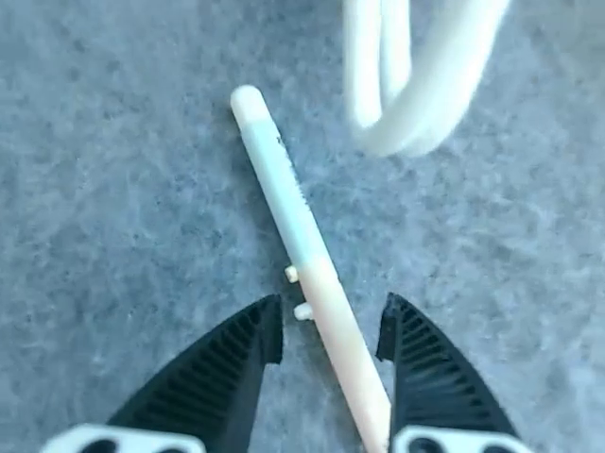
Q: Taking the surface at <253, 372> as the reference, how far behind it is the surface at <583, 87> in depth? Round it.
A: 7 centimeters.
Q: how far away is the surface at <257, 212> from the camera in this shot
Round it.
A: 14 centimeters.
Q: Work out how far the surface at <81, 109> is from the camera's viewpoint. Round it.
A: 14 centimeters.
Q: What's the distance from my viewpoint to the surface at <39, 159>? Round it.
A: 13 centimeters.
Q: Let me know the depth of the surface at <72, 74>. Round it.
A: 14 centimeters.
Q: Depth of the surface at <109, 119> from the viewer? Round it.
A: 14 centimeters.
